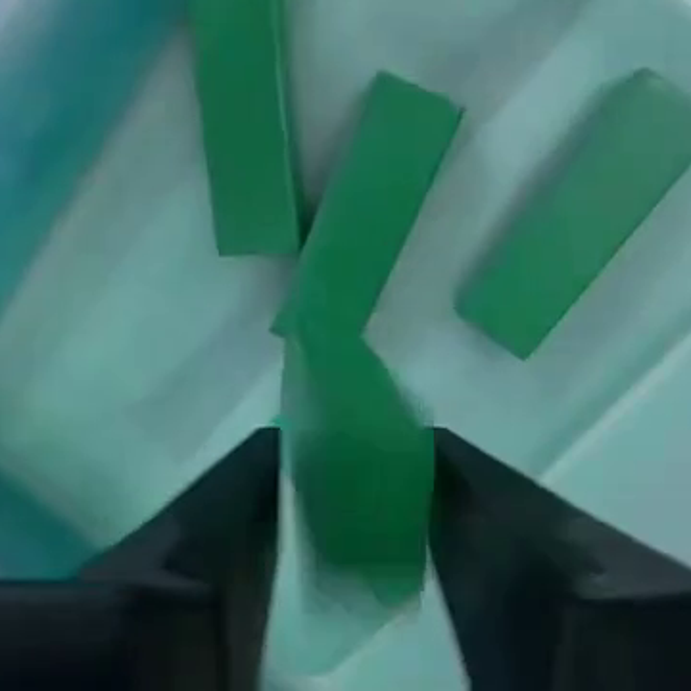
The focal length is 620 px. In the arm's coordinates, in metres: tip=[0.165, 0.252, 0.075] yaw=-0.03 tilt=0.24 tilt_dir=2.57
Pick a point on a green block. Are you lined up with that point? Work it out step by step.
Green block: pixel (647, 131)
Going straight down, the gripper lands at: (357, 459)
Error right in the image ≈ 0.061 m
Error up in the image ≈ 0.061 m
Image right, in the arm's axes = (cos(yaw), sin(yaw)) = (cos(-0.03), sin(-0.03)) = (1.000, -0.030)
Image up, in the arm's axes = (-sin(yaw), cos(yaw)) = (0.030, 1.000)
Move = error right × image right + error up × image up = 0.061 × (1.000, -0.030) + 0.061 × (0.030, 1.000) = (0.063, 0.059) m
New position = tip + move = (0.165, 0.252) + (0.063, 0.059) = (0.228, 0.311) m
Distance to move = √(0.063² + 0.059²) = 0.086 m
Lined up (within 0.02 m)? 0.086 ≥ 0.02, so no
